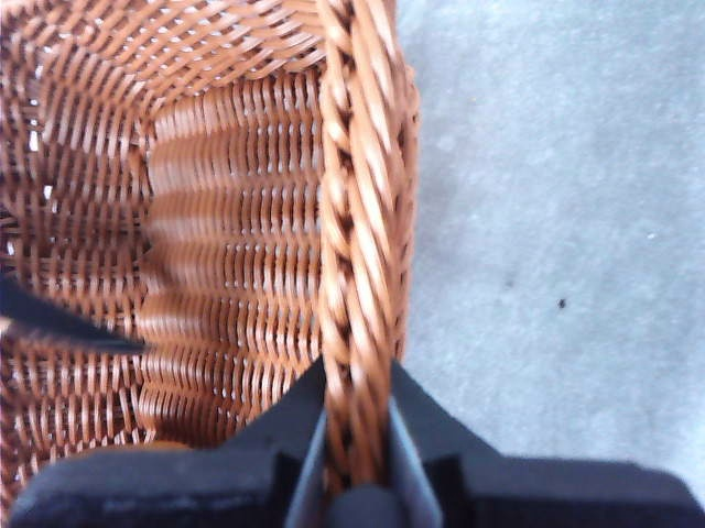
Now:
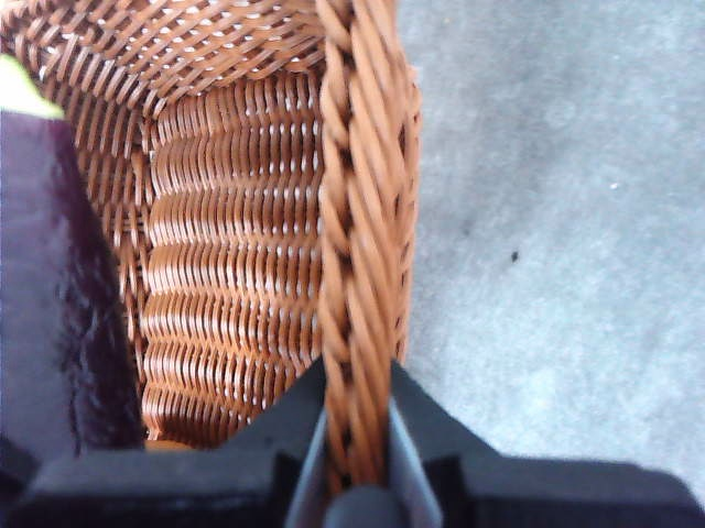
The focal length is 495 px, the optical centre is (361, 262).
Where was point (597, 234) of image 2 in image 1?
[641, 279]
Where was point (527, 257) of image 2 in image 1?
[574, 304]
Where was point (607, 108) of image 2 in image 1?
[635, 170]
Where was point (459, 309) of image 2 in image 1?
[510, 357]
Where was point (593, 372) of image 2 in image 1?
[653, 408]
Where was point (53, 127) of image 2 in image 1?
moved
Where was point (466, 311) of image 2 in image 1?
[517, 359]
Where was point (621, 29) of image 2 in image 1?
[640, 105]
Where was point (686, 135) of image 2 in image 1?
out of view
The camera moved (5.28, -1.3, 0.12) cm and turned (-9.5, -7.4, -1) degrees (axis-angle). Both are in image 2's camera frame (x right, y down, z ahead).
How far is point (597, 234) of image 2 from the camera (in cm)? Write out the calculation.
Same point in image 1: (641, 279)
Lens distortion: small
With the camera's turn undone = (641, 279) rotated by (9.5, 7.4, 1) degrees = (736, 200)
Shift in x = 736 - 597 = 139 px
Pixels from centre = 736 - 361 = 375 px
Depth = (focal length * move right - pixels from centre * move ahead) / shift = (495 * 5.28 - 375 * 0.12) / 139 = (2613.6 - 45) / 139 = 2568.6 / 139 = 18.5 cm
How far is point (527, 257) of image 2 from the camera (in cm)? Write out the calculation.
Same point in image 1: (574, 304)
Lens distortion: small
With the camera's turn undone = (574, 304) rotated by (9.5, 7.4, 1) degrees = (654, 226)
Shift in x = 654 - 527 = 127 px
Pixels from centre = 654 - 361 = 293 px
Depth = (focal length * move right - pixels from centre * move ahead) / shift = (495 * 5.28 - 293 * 0.12) / 127 = (2613.6 - 35.16) / 127 = 2578.44 / 127 = 20.3 cm
